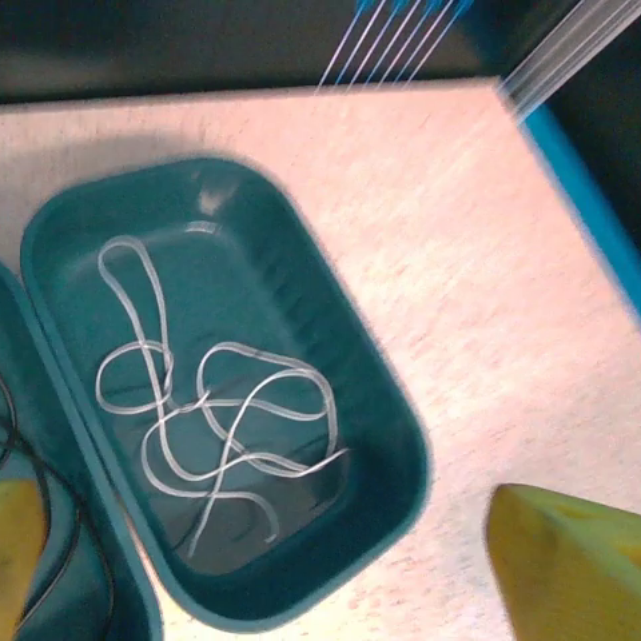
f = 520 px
Should the hand be moved left or right to match up with the teal tray at pixel (247, 279)? Answer in JSON.
Answer: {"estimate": "left"}
Along the line the hand is pointing, how far ahead of the fingertips does the teal tray at pixel (247, 279) lie in mm? Answer in JSON.
Answer: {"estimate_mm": 269}
